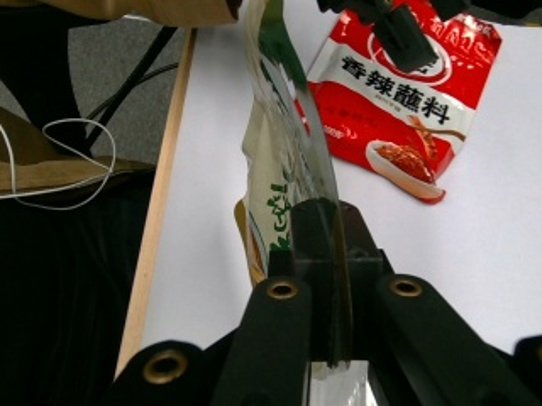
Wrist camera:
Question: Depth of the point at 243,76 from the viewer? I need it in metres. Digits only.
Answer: 0.333

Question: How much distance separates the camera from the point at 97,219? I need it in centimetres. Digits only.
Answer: 36.8

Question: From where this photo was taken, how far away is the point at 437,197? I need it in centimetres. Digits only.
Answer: 29.4

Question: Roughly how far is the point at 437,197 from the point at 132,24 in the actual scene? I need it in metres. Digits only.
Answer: 1.199

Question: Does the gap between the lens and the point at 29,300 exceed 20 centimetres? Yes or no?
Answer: yes

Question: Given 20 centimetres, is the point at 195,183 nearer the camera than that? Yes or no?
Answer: no

